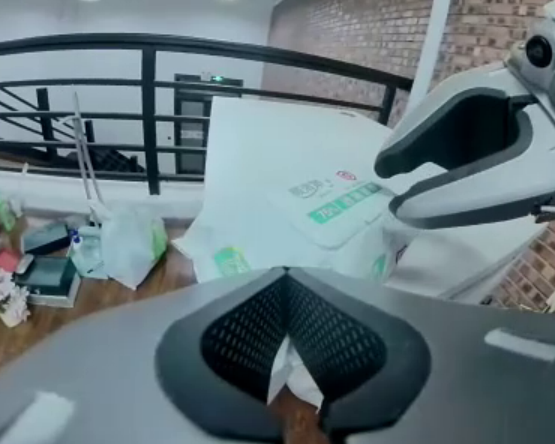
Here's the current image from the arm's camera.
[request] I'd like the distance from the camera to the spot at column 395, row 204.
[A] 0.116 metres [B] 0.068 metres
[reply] A
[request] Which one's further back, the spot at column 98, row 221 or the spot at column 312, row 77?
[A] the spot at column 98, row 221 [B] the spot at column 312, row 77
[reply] B
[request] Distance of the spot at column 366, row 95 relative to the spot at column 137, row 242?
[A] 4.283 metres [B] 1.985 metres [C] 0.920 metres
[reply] B
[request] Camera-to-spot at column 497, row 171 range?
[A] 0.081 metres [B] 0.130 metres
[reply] A
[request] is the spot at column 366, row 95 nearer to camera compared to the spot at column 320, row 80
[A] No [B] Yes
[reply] B
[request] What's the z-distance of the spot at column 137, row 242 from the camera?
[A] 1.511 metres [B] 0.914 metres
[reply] B
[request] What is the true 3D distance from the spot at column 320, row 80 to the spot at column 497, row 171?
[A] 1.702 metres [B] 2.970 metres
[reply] B
